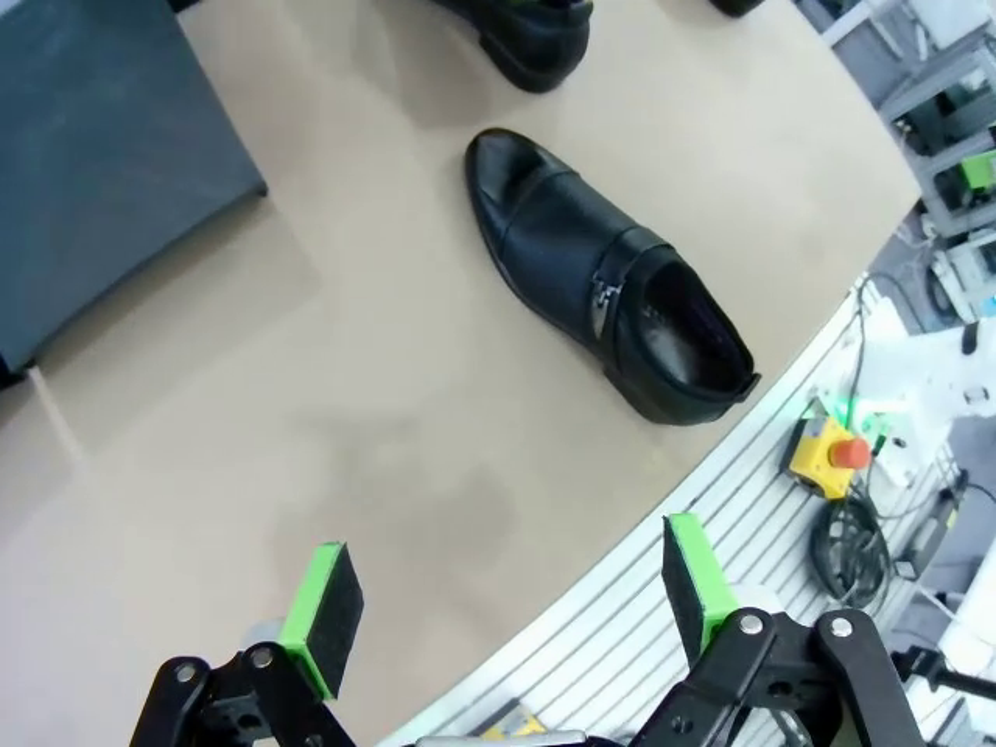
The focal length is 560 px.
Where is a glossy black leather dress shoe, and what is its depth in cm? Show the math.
Pixel: (599, 276)
Endpoints: (557, 324), (646, 230)
Apparent size = sqrt((646 - 557)**2 + (324 - 230)**2) = 129 px
Physical size ~ 9.1 cm
Distance = focal length * physical size / apparent size = 560 * 9.1 / 129 = 39.5 cm
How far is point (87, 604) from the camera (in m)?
0.31
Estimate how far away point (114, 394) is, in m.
0.34
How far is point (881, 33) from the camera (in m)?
2.06
